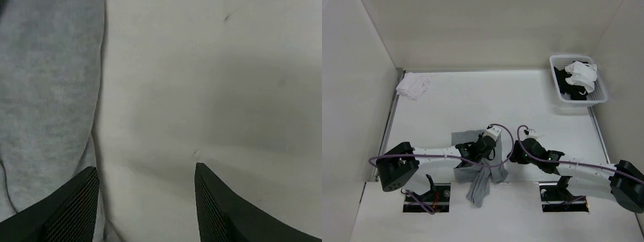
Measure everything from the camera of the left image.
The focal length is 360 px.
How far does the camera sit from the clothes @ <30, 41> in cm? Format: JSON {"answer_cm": 17.4}
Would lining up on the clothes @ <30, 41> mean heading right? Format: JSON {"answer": false}
